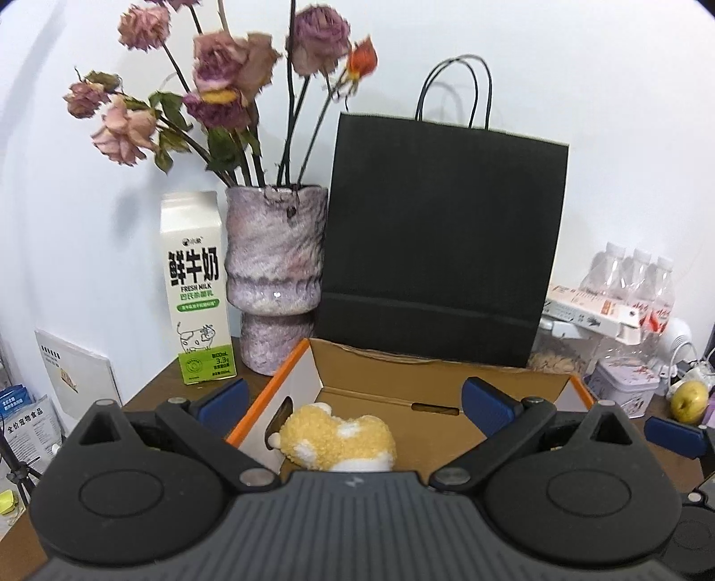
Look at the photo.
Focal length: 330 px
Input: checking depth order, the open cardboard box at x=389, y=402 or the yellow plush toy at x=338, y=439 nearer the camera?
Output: yellow plush toy
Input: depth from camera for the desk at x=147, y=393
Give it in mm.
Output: 347
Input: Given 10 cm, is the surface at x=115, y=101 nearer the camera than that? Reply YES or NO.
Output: NO
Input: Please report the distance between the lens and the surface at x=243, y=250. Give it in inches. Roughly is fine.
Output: 14
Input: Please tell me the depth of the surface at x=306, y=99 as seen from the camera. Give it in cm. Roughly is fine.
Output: 41
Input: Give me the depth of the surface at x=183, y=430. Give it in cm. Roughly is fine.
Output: 7
